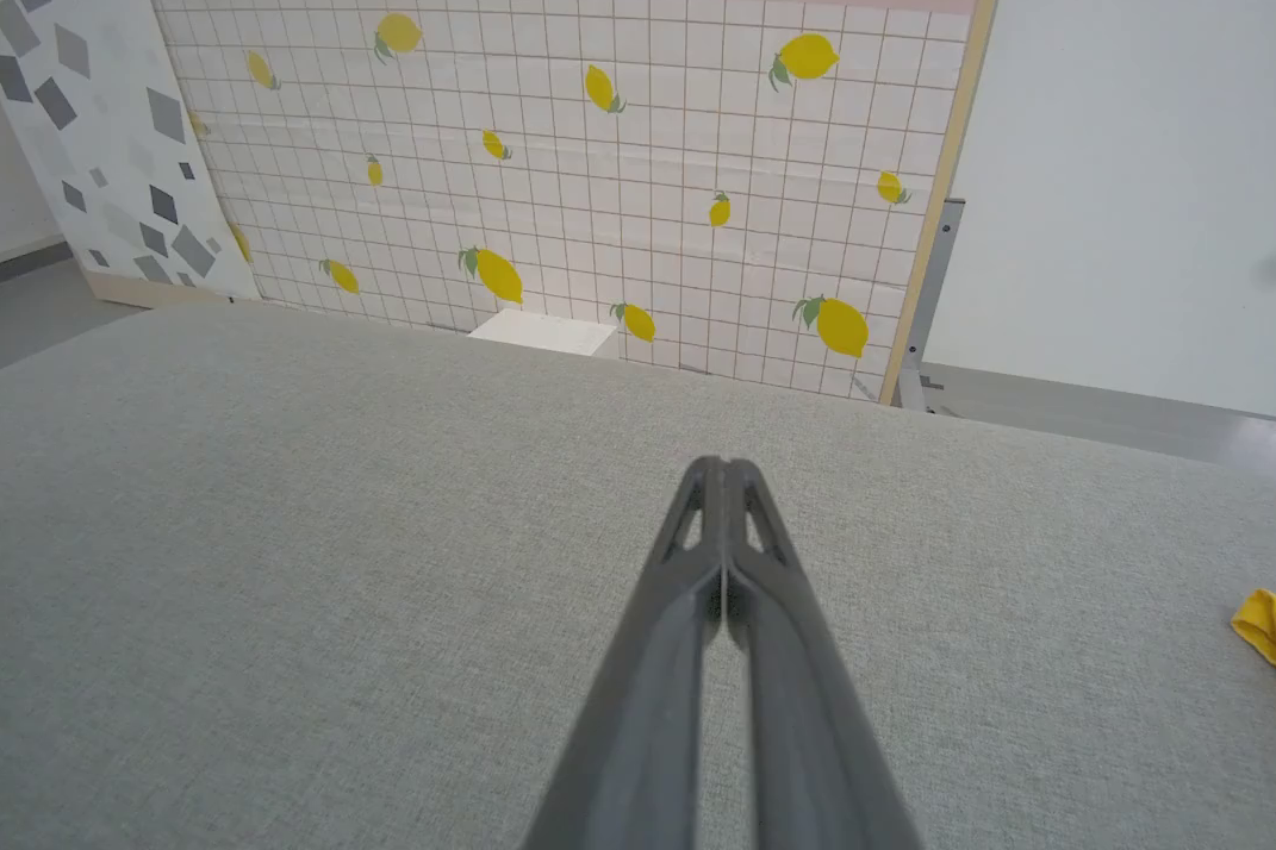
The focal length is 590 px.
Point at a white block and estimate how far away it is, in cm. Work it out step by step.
Location: (566, 330)
Edges: (486, 322), (619, 343)
Size in pixels = √((619 − 486)² + (343 − 322)²) = 135 px
True size ≈ 23.5 cm
Depth = focal length × true size ÷ size in pixels = 590 × 23.5 ÷ 135 = 102.7 cm
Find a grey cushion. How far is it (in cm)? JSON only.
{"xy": [302, 514], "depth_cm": 30.1}
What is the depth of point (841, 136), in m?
0.771
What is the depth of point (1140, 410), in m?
1.027
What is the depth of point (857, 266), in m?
0.854
